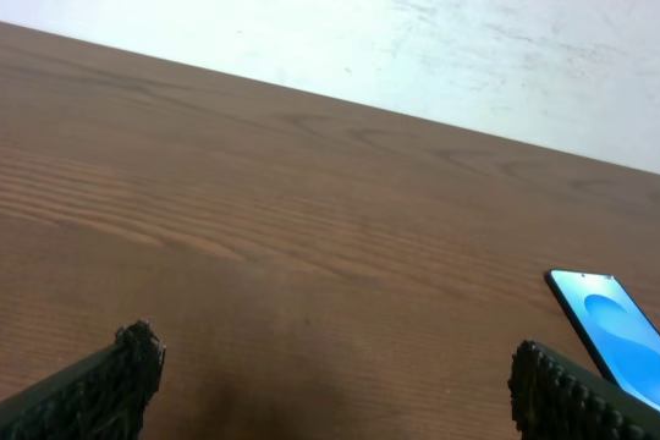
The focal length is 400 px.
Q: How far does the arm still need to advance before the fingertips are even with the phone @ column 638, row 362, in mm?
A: 151 millimetres.
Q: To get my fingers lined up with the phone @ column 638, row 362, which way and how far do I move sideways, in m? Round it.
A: Right by 0.23 metres.
